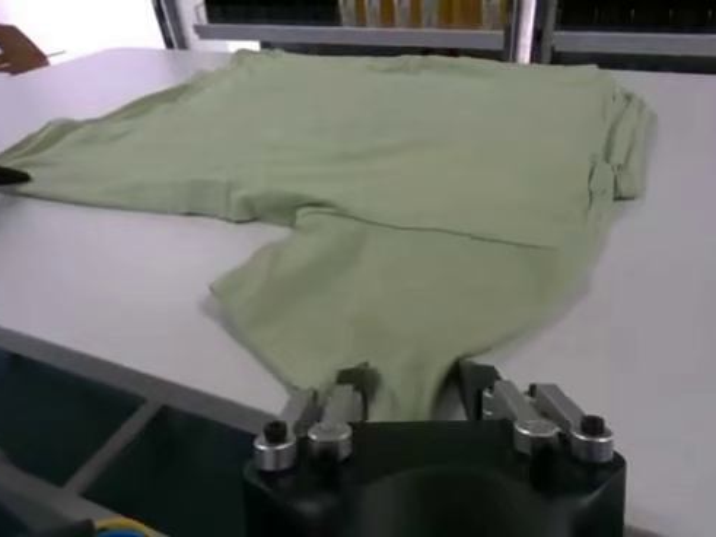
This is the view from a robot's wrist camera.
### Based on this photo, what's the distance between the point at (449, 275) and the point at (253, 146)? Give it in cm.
About 27.3 cm, straight-line.

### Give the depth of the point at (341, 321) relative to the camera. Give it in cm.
The point at (341, 321) sits about 26.7 cm away.

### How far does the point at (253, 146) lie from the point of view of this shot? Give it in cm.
It's about 47.9 cm away.

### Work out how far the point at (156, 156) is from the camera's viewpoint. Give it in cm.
48.2 cm or so.

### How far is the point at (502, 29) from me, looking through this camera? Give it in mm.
Its depth is about 1066 mm.

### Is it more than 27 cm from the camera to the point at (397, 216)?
yes

